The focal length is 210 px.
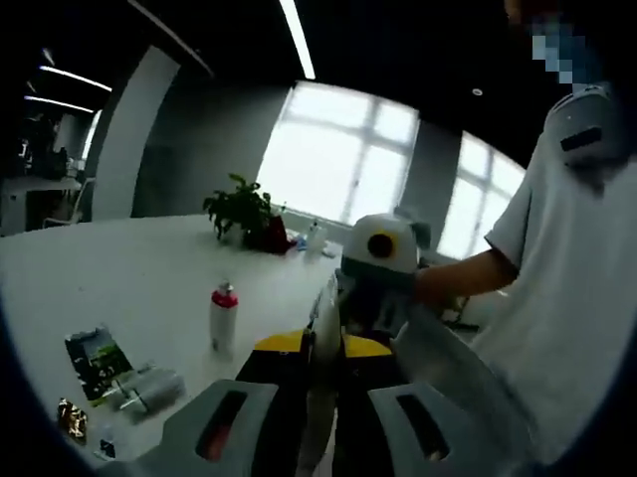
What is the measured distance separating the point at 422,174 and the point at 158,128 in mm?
4150

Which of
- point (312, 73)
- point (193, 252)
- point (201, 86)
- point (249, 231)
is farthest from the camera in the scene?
point (201, 86)

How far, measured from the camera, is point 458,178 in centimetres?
230.7

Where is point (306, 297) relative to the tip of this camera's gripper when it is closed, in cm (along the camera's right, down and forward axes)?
(-5.5, 15.2, 57.0)

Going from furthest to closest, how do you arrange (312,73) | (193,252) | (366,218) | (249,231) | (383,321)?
(312,73), (249,231), (193,252), (366,218), (383,321)

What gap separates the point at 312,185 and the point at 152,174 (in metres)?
2.645

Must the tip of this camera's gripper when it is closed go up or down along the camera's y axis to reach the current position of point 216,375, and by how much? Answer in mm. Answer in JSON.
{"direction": "down", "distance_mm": 182}

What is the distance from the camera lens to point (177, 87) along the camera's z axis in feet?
7.518

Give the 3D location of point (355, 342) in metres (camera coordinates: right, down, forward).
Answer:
(0.016, 0.052, 0.095)

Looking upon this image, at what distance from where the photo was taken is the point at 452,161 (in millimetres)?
2283

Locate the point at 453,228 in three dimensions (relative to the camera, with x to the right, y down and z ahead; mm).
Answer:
(1727, -133, 2406)

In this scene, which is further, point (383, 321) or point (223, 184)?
point (223, 184)

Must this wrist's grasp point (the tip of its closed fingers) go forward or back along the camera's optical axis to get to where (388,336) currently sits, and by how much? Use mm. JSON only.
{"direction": "forward", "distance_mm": 30}

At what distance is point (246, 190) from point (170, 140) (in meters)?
2.724

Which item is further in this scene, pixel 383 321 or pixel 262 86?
pixel 262 86

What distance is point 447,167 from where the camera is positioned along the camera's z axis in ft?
7.552

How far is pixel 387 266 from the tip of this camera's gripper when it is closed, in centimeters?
9.8

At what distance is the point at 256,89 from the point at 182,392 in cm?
321.9

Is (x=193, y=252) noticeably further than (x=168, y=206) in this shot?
No

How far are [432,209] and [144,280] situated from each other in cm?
276.4

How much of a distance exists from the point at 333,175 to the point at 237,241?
174.8 cm

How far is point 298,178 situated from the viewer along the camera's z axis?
2516 millimetres

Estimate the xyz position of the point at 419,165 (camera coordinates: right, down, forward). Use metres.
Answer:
(1.211, -0.911, 2.334)

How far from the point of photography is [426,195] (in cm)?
237.3

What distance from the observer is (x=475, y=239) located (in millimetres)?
2409

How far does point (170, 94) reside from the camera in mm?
2307

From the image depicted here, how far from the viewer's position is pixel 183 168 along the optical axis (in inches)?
97.04
